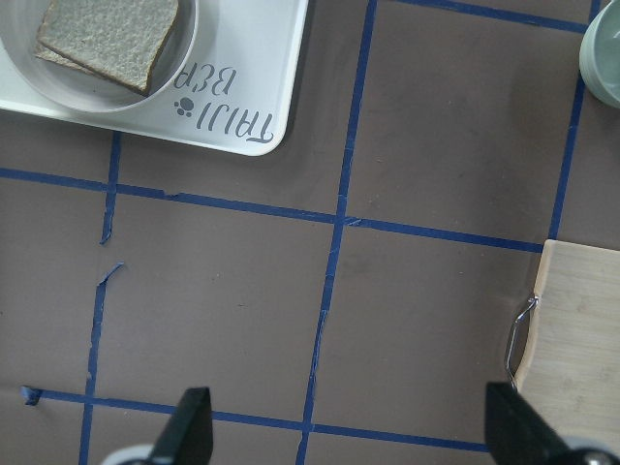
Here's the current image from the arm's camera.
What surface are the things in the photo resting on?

They are on a flat brown tabletop marked with a grid of blue tape.

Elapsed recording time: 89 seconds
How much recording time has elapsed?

The elapsed recording time is 89 seconds.

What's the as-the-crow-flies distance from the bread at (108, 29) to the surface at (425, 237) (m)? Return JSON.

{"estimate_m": 0.379}

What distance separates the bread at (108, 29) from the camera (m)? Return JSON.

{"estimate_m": 0.424}

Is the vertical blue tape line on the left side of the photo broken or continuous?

Broken

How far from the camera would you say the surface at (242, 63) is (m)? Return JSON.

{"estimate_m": 0.467}

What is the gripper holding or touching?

Nothing

